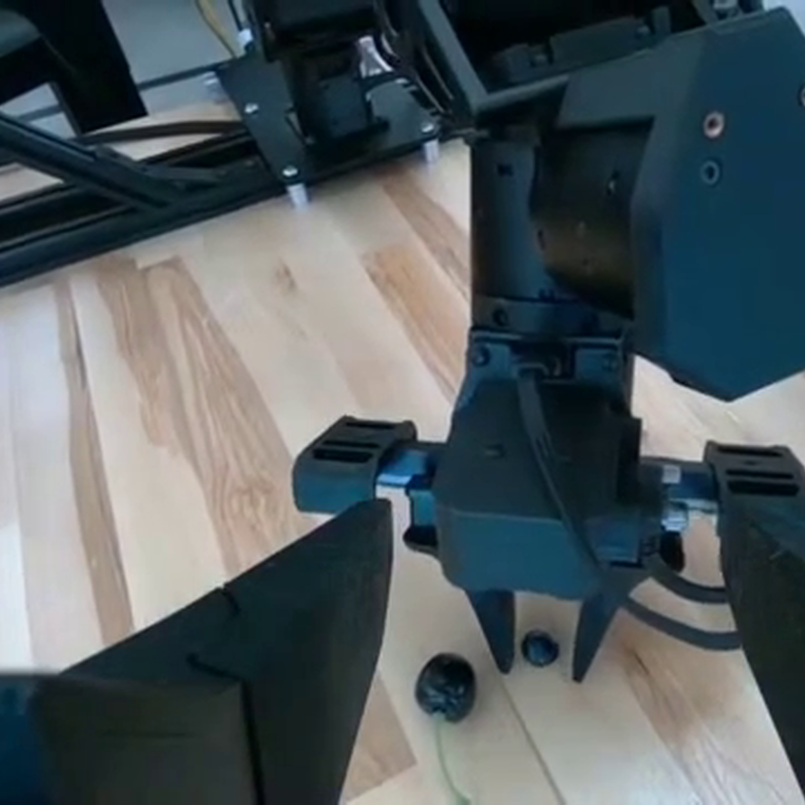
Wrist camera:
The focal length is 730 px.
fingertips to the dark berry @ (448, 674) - 19.4 centimetres
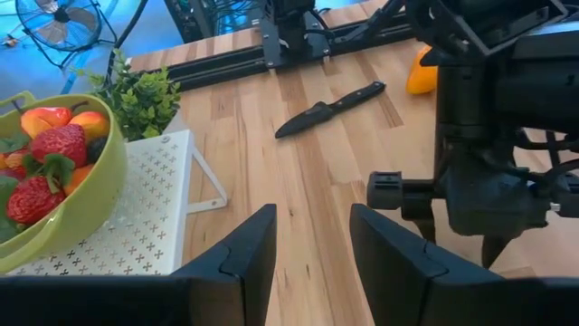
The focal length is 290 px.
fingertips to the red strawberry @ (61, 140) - 19.4 centimetres
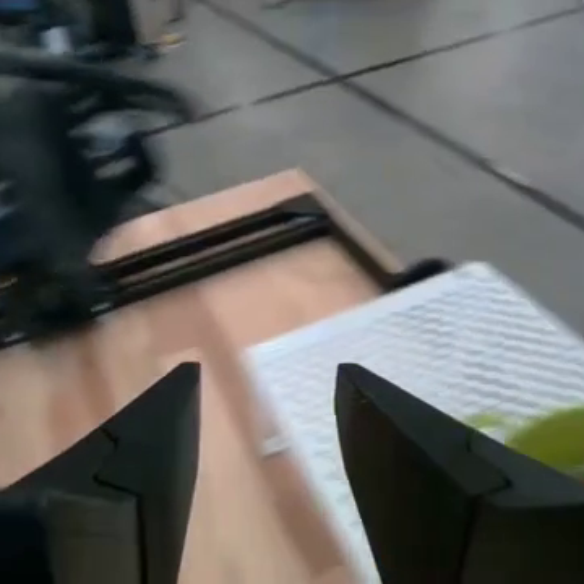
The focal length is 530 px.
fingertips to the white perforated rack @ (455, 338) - 31.8 centimetres
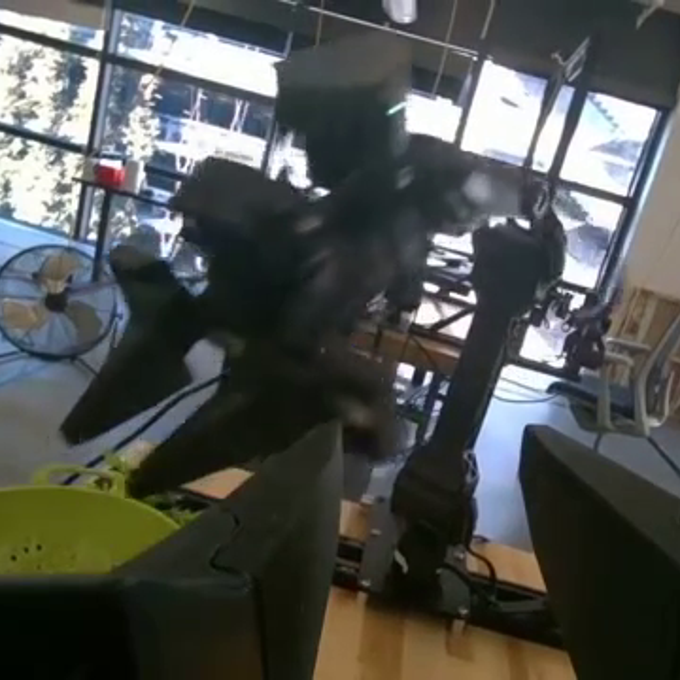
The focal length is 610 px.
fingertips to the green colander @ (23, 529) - 33.0 centimetres
